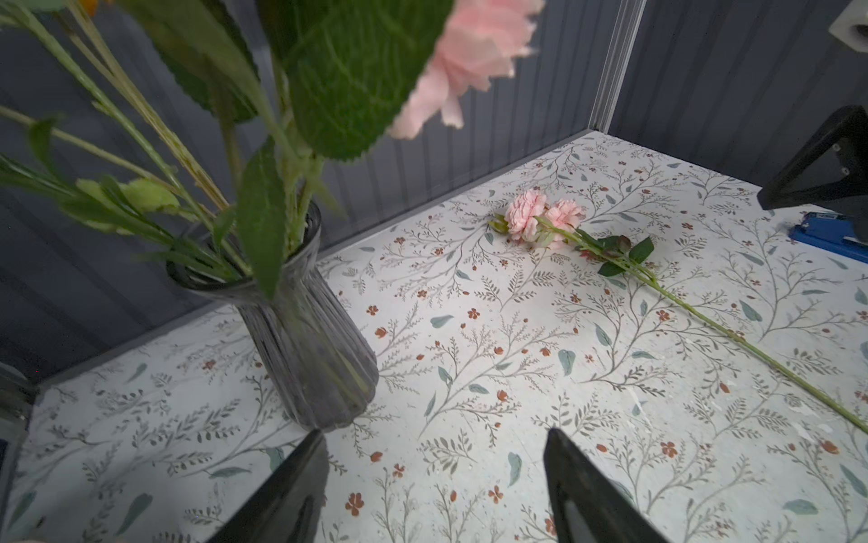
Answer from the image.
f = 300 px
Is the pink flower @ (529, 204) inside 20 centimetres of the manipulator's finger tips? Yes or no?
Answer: No
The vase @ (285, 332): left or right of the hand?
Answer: Left
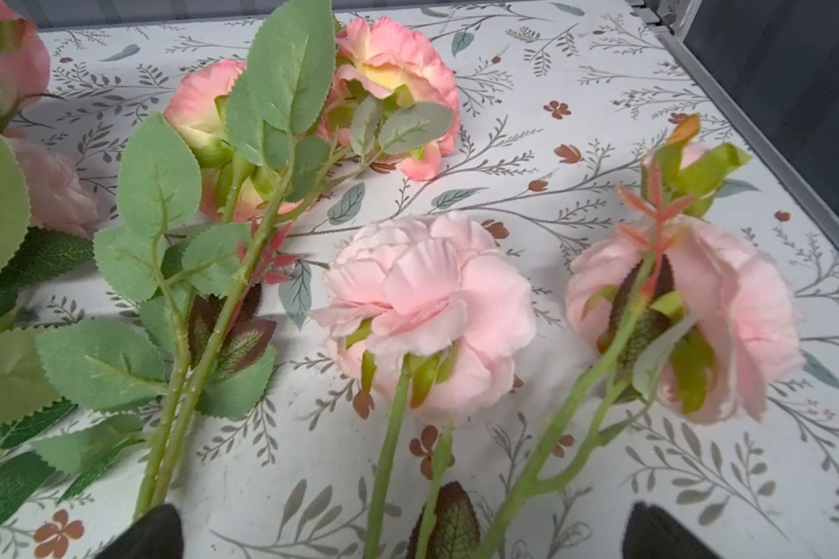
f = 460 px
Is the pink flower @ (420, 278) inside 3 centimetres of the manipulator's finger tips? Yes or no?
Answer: No
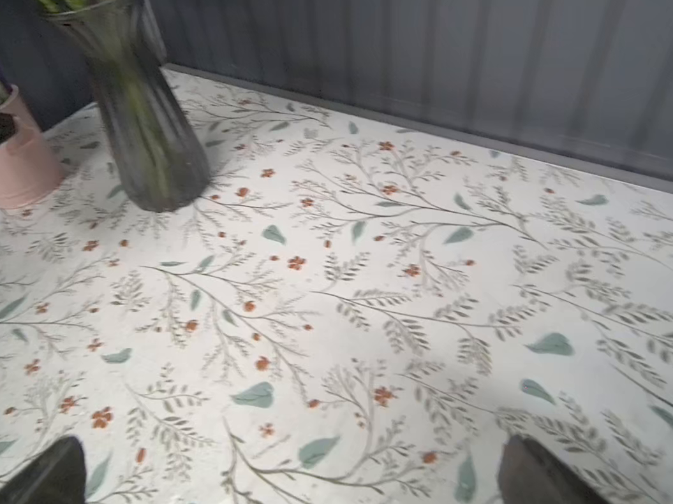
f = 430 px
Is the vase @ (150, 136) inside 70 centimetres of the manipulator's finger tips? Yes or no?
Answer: Yes
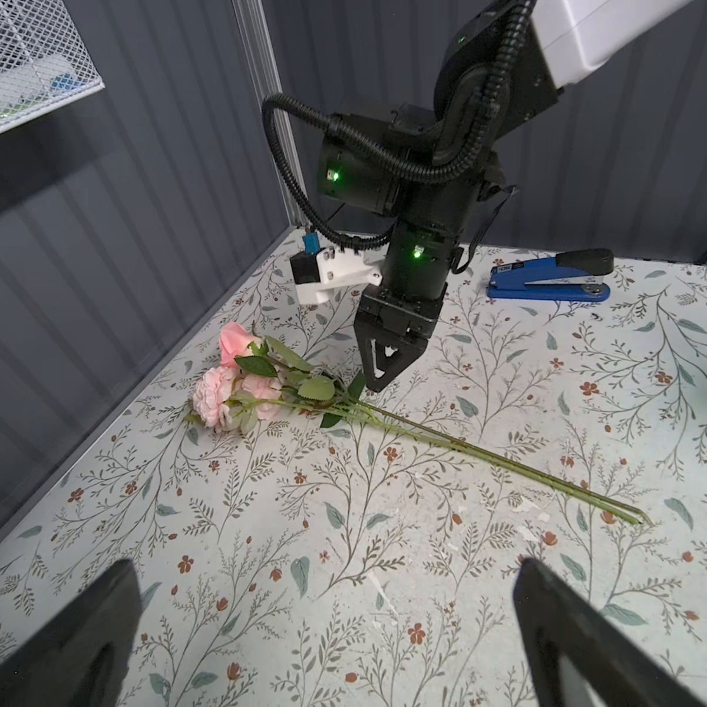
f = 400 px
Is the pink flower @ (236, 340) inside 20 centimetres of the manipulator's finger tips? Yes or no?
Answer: No
